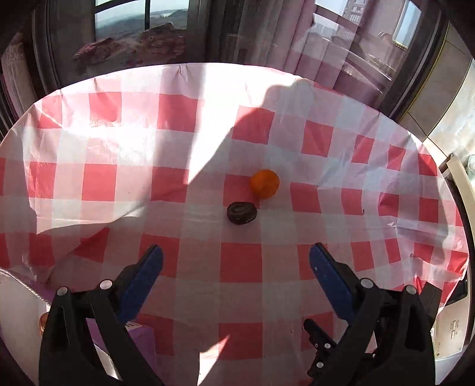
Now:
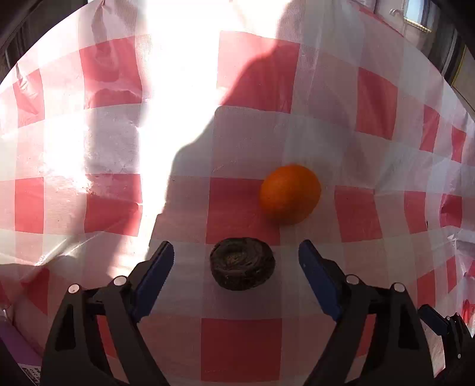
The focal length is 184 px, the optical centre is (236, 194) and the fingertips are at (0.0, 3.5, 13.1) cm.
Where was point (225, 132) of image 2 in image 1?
[234, 152]
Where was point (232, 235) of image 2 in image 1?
[236, 201]
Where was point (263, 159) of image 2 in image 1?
[252, 166]
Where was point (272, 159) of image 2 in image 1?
[257, 166]
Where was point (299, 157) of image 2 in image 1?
[270, 166]
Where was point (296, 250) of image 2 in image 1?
[267, 211]
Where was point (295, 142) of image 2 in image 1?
[268, 158]
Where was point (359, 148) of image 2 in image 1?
[305, 162]
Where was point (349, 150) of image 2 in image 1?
[298, 163]
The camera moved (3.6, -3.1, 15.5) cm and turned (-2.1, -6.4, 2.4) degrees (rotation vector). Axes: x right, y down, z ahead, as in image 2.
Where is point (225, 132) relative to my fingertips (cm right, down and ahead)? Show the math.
Match in image 1: (234, 152)
Lens distortion: small
Without the rotation = (234, 152) rotated by (2.1, 6.4, -2.4) degrees = (253, 144)
Shift in x = 253 − 225 = 28 px
Pixels from centre = 253 − 236 = 17 px
Depth = (focal length × move right − pixels from centre × move ahead) / shift = (184 × 3.6 − 17 × 15.5) / 28 = (662.4 − 263.5) / 28 = 398.9 / 28 = 14.2 cm
Right of the camera ≈ -0.9 cm
Down from the camera ≈ -5.0 cm
Offset = (right, down, depth) − fingertips = (-0.9, -5.0, 14.2) − (0.0, 3.5, 13.1) = (-0.9, -8.5, 1.1) cm
Between the fingers? no
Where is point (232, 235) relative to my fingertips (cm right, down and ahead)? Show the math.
Match in image 1: (236, 201)
Lens distortion: small
Without the rotation = (236, 201) rotated by (2.1, 6.4, -2.4) degrees = (257, 194)
Shift in y = 194 − 235 = -41 px
Pixels from centre = 194 − 194 = 0 px
Depth = (focal length × move down − pixels from centre × move ahead) / shift = (184 × (-3.1) − 0 × 15.5) / (-41) = (-570.4 − 0) / (-41) = -570.4 / (-41) = 13.9 cm
Right of the camera = (x − centre x) × depth / focal length = (232 − 236) × 13.9 / 184 = -0.3 cm
Down from the camera = (y − centre y) × depth / focal length = (235 − 194) × 13.9 / 184 = 3.1 cm
Offset = (right, down, depth) − fingertips = (-0.3, 3.1, 13.9) − (0.0, 3.5, 13.1) = (-0.3, -0.4, 0.8) cm
Between the fingers? maybe
